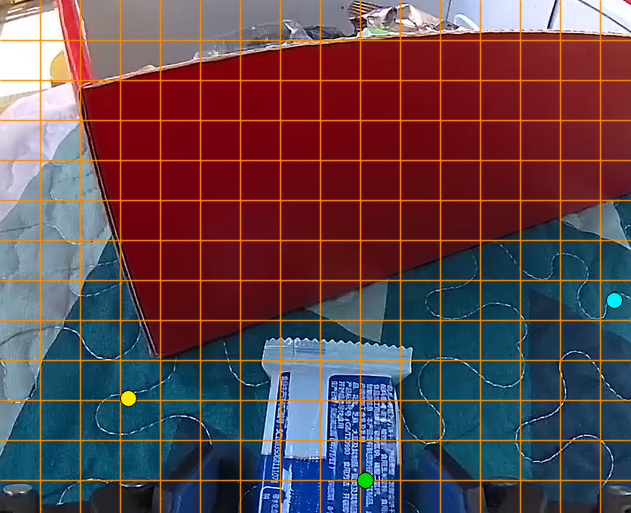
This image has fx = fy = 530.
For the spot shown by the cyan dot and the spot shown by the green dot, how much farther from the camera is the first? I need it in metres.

0.073m

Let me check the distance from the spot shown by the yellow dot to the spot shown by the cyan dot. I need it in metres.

0.205m

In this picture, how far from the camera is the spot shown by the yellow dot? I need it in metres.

0.169m

